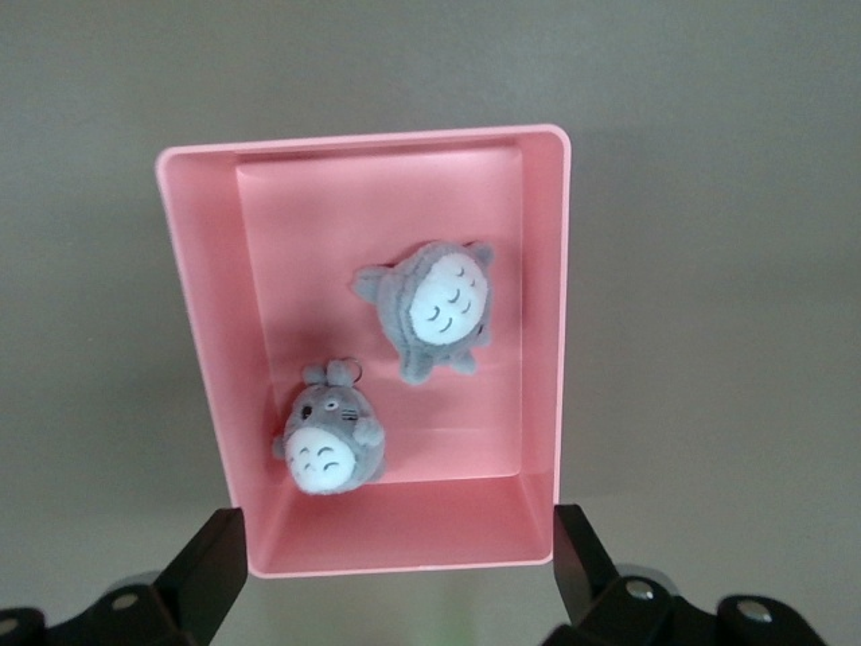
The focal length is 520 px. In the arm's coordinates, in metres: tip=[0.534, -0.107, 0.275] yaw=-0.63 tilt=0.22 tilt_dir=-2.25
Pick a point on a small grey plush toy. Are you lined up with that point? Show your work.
Small grey plush toy: pixel (432, 299)
Where the gripper would land: (417, 314)
Error right in the picture ≈ 0.010 m
Error up in the picture ≈ 0.010 m
Picture right, in the arm's axes = (cos(yaw), sin(yaw)) = (cos(-0.63), sin(-0.63)) = (0.808, -0.589)
Picture up, in the arm's axes = (-sin(yaw), cos(yaw)) = (0.589, 0.808)
Move = error right × picture right + error up × picture up = 0.010 × (0.808, -0.589) + 0.010 × (0.589, 0.808) = (0.014, 0.002) m
Target = tip + move = (0.534, -0.107) + (0.014, 0.002) = (0.548, -0.105) m
Distance to move = √(0.014² + 0.002²) = 0.014 m
Lined up (within 0.02 m)? 0.014 < 0.02, so yes
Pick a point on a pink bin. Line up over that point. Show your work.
Pink bin: pixel (276, 221)
Where the gripper would land: (417, 314)
Error right in the picture ≈ -0.112 m
Error up in the picture ≈ 0.054 m
Picture right, in the arm's axes = (cos(yaw), sin(yaw)) = (cos(-0.63), sin(-0.63)) = (0.808, -0.589)
Picture up, in the arm's axes = (-sin(yaw), cos(yaw)) = (0.589, 0.808)
Move = error right × picture right + error up × picture up = -0.112 × (0.808, -0.589) + 0.054 × (0.589, 0.808) = (-0.059, 0.110) m
Target = tip + move = (0.534, -0.107) + (-0.059, 0.110) = (0.475, 0.003) m
Distance to move = √((-0.059)² + 0.110²) = 0.125 m
Already lined up (within 0.02 m)? 0.125 ≥ 0.02, so no
